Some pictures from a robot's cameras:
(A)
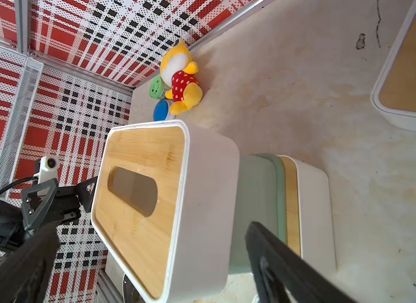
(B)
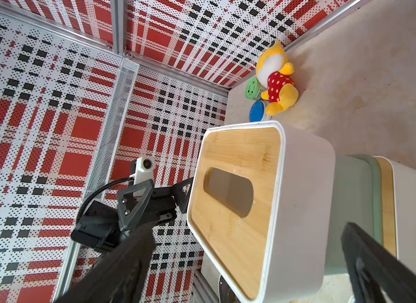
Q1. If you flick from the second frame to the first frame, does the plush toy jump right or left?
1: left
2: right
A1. 1

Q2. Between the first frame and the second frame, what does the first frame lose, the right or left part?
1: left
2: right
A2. 1

